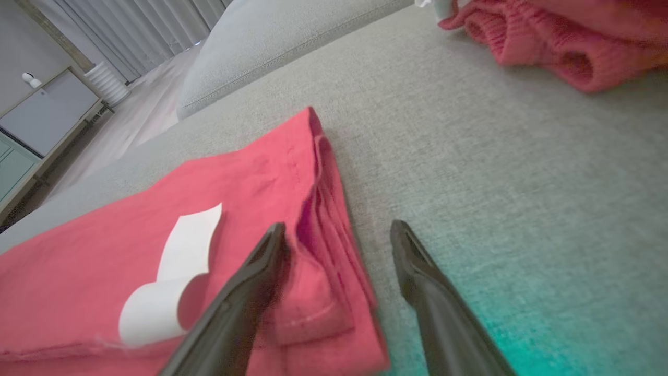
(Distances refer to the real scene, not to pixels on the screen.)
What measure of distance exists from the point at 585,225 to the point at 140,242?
194 mm

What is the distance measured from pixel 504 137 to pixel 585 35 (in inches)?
1.86

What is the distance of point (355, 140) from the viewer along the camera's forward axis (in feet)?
0.472

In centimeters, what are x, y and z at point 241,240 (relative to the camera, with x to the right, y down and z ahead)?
(-4.1, 1.4, 11.3)

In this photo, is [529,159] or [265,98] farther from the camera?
[265,98]

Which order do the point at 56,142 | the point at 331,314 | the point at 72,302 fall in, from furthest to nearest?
the point at 56,142
the point at 72,302
the point at 331,314

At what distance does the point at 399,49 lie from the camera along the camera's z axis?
19.4 centimetres

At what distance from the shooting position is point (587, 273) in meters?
0.075

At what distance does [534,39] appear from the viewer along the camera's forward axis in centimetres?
11.3

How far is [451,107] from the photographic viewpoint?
0.133 m

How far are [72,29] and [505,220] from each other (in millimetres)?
4317

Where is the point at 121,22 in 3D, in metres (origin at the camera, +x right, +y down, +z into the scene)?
(-2.394, -2.105, 2.754)

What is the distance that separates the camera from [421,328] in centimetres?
7.3

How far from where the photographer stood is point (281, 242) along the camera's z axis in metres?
0.097

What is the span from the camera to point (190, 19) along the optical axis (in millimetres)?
2854

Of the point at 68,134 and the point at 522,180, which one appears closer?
the point at 522,180

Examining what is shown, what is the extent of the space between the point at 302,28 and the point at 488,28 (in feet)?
1.357

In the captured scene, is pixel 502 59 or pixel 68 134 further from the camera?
pixel 68 134

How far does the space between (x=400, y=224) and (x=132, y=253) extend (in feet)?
0.444

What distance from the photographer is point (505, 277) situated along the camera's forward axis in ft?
0.270

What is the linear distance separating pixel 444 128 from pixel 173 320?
0.139 m

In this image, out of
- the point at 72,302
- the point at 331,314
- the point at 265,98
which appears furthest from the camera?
the point at 265,98

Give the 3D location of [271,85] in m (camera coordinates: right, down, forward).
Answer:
(-0.061, -0.118, 0.246)
